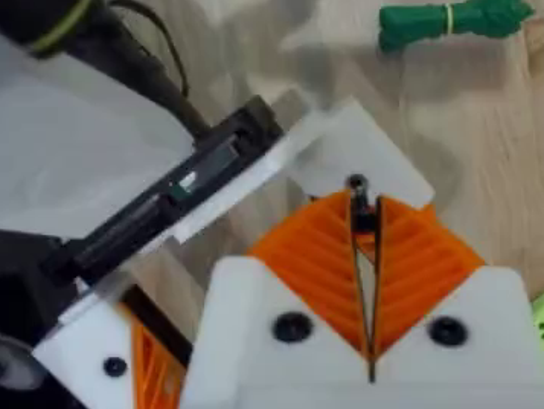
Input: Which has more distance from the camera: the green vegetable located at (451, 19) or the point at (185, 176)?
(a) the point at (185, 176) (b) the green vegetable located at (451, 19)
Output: (b)
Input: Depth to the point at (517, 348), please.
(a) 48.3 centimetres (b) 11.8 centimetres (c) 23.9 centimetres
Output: (b)
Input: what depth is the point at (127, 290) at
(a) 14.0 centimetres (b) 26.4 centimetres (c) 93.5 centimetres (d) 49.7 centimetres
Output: (b)
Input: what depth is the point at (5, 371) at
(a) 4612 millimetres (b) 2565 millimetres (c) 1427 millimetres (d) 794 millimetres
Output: (c)
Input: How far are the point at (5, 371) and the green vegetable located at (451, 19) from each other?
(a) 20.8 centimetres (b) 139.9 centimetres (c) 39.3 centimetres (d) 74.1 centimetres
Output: (b)
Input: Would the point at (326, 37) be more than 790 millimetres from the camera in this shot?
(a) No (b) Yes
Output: (a)
